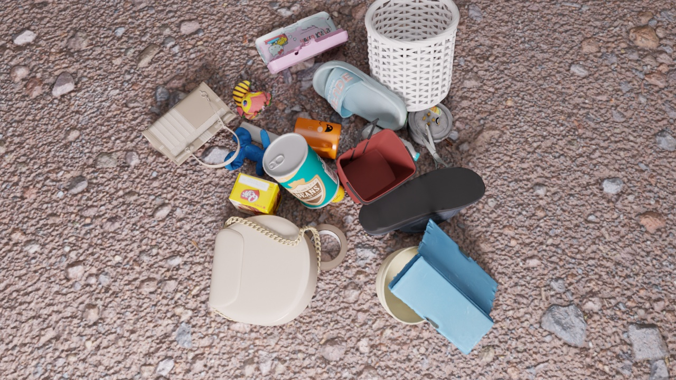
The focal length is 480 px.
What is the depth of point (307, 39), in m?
1.099
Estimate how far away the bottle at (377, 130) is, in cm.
108.8
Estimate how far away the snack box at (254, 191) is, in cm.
100.6
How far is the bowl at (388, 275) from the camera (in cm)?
96.5
